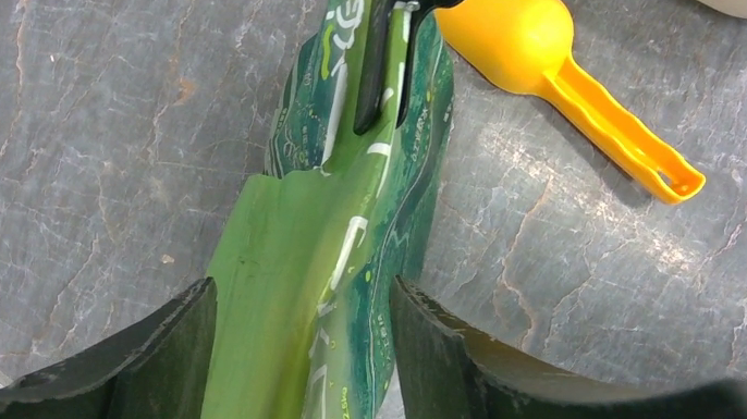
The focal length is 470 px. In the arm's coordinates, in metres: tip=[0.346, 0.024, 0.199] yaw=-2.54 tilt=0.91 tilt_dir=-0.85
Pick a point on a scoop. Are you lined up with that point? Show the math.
Scoop: pixel (580, 72)
Going straight down, the gripper lands at: (303, 289)
Offset right in the picture ≈ 0.154 m
Offset up in the picture ≈ 0.124 m
Picture right, in the arm's axes = (cos(yaw), sin(yaw)) = (cos(-2.54), sin(-2.54)) = (-0.824, -0.566)
Picture up, in the arm's axes = (-sin(yaw), cos(yaw)) = (0.566, -0.824)
Move = offset right * picture right + offset up * picture up = 0.154 * (-0.824, -0.566) + 0.124 * (0.566, -0.824) = (-0.057, -0.189) m
Target = tip + move = (0.346, 0.024) + (-0.057, -0.189) = (0.289, -0.165) m
Length of the move = sqrt((-0.057)^2 + (-0.189)^2) = 0.197 m
Lined up (within 0.02 m)? 0.197 >= 0.02, so no
